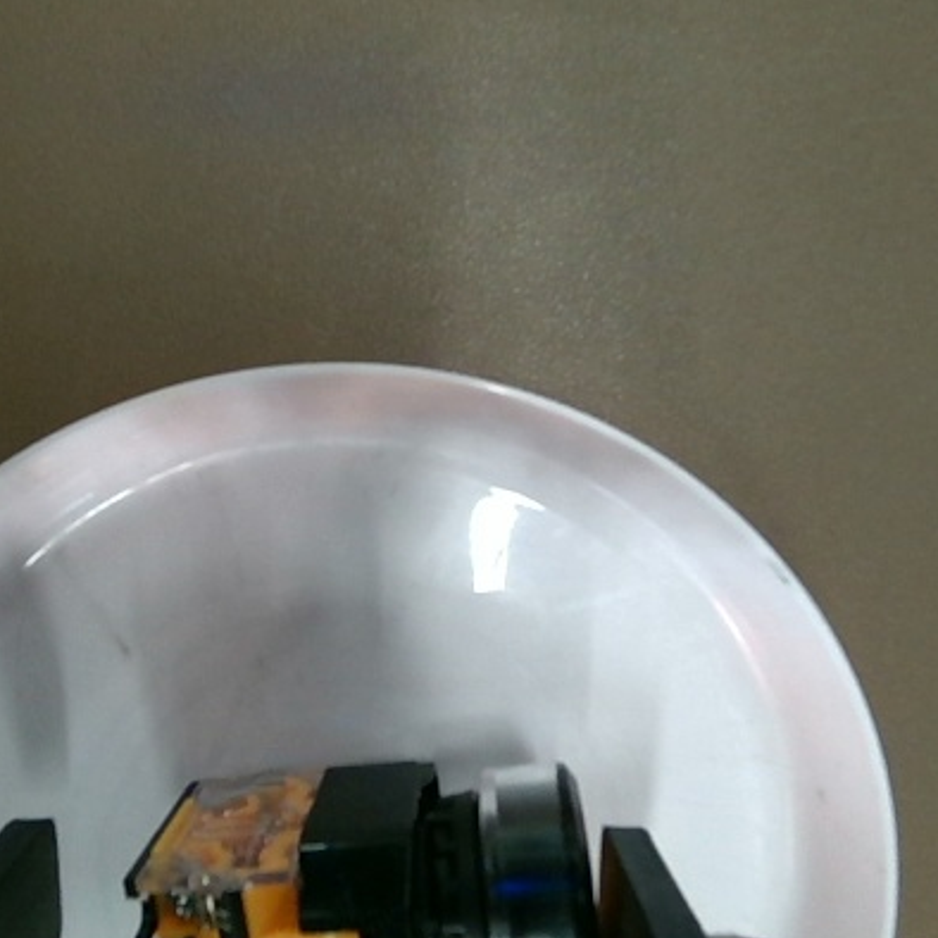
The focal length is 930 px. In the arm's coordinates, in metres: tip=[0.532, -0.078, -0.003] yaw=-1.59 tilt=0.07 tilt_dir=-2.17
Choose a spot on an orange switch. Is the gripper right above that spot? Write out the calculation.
Orange switch: at (344, 903)
Going straight down, the gripper lands at: (337, 848)
Offset right in the image: about 0.001 m
Offset up in the image: about 0.009 m, ignoring height (the point only appears below the landing spot because of the viewpoint)
Image right, in the arm's axes = (cos(yaw), sin(yaw)) = (cos(-1.59), sin(-1.59)) = (-0.019, -1.000)
Image up, in the arm's axes = (-sin(yaw), cos(yaw)) = (1.000, -0.019)
Move = offset right * image right + offset up * image up = 0.001 * (-0.019, -1.000) + 0.009 * (1.000, -0.019) = (0.009, -0.001) m
New position = tip + move = (0.532, -0.078) + (0.009, -0.001) = (0.541, -0.079) m
Distance to move = sqrt(0.009^2 + (-0.001)^2) = 0.009 m
Lined up (within 0.02 m)? 0.009 < 0.02, so yes
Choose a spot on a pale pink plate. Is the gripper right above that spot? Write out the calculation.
Pale pink plate: at (344, 415)
Going straight down, the gripper lands at: (337, 848)
Offset right in the image: about 0.003 m
Offset up in the image: about 0.077 m
Image right, in the arm's axes = (cos(yaw), sin(yaw)) = (cos(-1.59), sin(-1.59)) = (-0.019, -1.000)
Image up, in the arm's axes = (-sin(yaw), cos(yaw)) = (1.000, -0.019)
Move = offset right * image right + offset up * image up = 0.003 * (-0.019, -1.000) + 0.077 * (1.000, -0.019) = (0.077, -0.004) m
New position = tip + move = (0.532, -0.078) + (0.077, -0.004) = (0.609, -0.082) m
Distance to move = sqrt(0.077^2 + (-0.004)^2) = 0.077 m
Lined up (within 0.02 m)? 0.077 >= 0.02, so no
